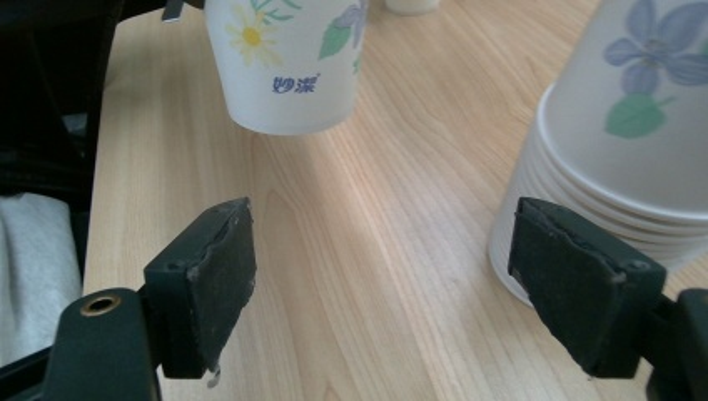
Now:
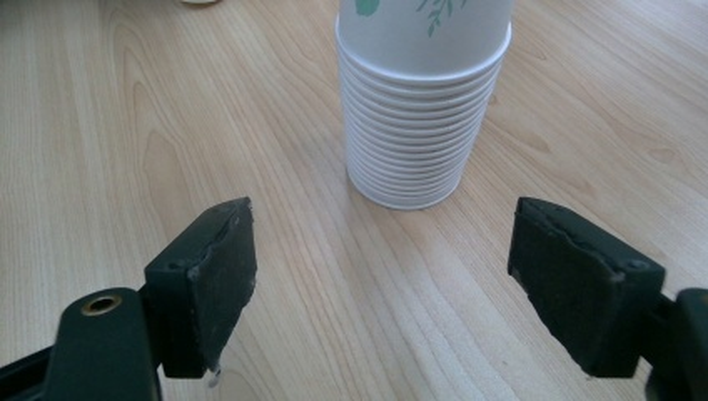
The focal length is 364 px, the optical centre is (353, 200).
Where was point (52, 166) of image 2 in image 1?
[174, 221]
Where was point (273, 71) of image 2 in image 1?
[395, 129]
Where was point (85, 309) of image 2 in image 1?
on the gripper
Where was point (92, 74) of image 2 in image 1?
[212, 123]
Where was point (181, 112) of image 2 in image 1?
[299, 171]
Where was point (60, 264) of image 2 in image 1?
hidden
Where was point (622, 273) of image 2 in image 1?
on the gripper
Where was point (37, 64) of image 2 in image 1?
[163, 110]
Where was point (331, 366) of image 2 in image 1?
out of view
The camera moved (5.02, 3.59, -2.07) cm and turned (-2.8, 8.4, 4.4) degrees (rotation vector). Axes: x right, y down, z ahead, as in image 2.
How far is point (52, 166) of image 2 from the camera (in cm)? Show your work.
In image 1: (174, 221)
Lens distortion: small
Without the rotation = (174, 221) rotated by (2.8, -8.4, -4.4) degrees = (104, 221)
Parallax in y = 221 − 166 = 55 px
Pixels from centre = 221 − 200 = 21 px
Depth = (focal length × move down − pixels from centre × move ahead) / parallax = (364 × 3.59 − 21 × (-2.07)) / 55 = (1306.76 − (-43.47)) / 55 = 1350.23 / 55 = 24.5 cm
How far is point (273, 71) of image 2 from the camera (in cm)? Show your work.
In image 1: (395, 129)
Lens distortion: small
Without the rotation = (395, 129) rotated by (2.8, -8.4, -4.4) degrees = (335, 110)
Parallax in x = 335 − 273 = 62 px
Pixels from centre = 335 − 353 = -18 px
Depth = (focal length × move right − pixels from centre × move ahead) / parallax = (364 × 5.02 − (-18) × (-2.07)) / 62 = (1827.28 − 37.26) / 62 = 1790.02 / 62 = 28.9 cm
